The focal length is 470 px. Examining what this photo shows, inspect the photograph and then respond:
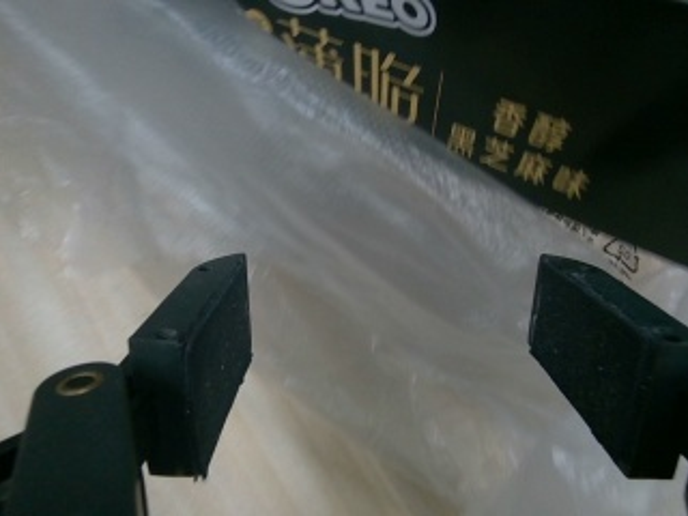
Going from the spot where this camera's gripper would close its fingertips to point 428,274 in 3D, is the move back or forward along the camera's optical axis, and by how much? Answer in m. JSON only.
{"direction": "forward", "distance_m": 0.065}

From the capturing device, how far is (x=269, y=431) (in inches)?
6.33

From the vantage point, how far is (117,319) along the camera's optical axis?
0.171 metres

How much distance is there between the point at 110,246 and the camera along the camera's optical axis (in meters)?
0.179

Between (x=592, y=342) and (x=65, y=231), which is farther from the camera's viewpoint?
(x=65, y=231)

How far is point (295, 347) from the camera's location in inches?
6.54

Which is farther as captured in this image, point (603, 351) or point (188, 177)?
point (188, 177)

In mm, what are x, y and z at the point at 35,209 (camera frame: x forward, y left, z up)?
(183, 121, 19)

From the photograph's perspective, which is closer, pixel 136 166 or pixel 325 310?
pixel 325 310

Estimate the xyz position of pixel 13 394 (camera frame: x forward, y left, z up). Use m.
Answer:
(0.162, 0.114, -0.047)

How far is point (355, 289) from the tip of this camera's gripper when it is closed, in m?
0.062

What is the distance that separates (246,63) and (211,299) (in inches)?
6.16

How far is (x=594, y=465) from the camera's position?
16.0cm

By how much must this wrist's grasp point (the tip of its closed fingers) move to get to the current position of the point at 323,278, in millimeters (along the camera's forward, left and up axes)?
(64, 18, -1)

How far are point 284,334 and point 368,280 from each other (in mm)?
37

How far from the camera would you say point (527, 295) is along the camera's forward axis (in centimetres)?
17.7

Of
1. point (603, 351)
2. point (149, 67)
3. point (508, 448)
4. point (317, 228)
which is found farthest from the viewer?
point (149, 67)

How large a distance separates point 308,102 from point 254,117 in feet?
0.078

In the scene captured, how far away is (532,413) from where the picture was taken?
16.5 cm

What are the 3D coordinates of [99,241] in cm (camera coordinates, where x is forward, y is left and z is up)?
(18.0, 9.4, 0.6)

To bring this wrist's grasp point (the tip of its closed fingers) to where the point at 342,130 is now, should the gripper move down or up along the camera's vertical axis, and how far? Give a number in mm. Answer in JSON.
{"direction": "up", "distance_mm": 60}

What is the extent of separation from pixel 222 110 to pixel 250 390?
11.6cm

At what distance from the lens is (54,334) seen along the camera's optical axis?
0.168 m

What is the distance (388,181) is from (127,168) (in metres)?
0.106

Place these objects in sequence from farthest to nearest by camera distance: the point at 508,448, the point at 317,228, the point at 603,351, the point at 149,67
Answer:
the point at 149,67 > the point at 317,228 > the point at 508,448 > the point at 603,351

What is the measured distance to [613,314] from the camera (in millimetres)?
76

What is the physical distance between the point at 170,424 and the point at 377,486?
0.358 ft
